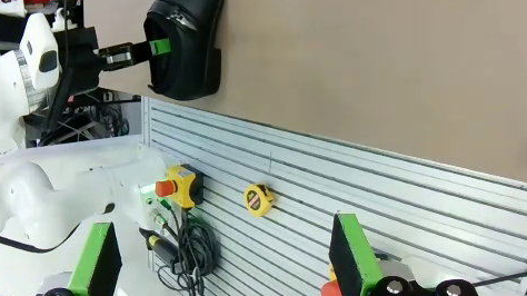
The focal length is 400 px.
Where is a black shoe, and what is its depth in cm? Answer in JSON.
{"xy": [185, 15], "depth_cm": 55.8}
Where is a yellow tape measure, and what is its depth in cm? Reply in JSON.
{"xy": [258, 197], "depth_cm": 75.0}
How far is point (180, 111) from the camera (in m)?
0.985
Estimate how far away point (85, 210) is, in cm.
89.3
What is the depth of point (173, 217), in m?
0.967
